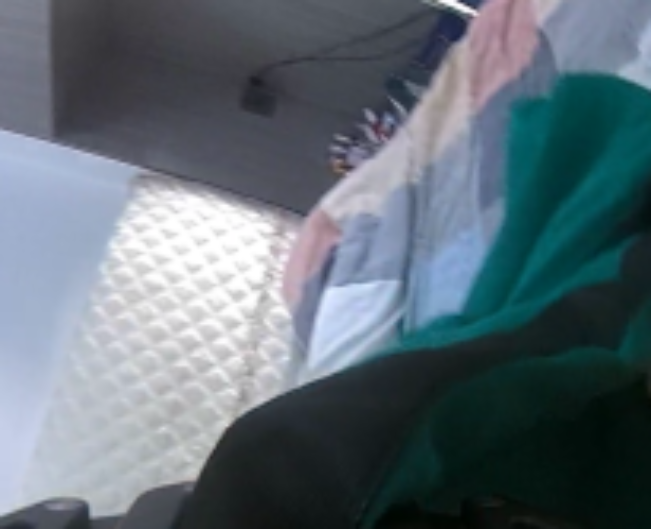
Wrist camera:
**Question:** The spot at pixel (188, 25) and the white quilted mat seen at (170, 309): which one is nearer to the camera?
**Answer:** the white quilted mat seen at (170, 309)

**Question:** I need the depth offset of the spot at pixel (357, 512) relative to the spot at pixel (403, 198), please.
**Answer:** around -0.88 metres

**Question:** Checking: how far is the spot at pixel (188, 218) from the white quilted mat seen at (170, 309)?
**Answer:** around 0.24 metres

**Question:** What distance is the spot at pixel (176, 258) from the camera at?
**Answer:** around 1.28 metres

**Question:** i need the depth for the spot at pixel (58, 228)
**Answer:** around 1.34 metres

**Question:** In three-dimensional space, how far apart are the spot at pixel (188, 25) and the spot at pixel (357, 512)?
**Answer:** around 1.63 metres

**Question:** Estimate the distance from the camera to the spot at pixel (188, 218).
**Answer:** around 1.35 metres

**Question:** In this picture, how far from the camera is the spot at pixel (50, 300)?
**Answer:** around 1.25 metres

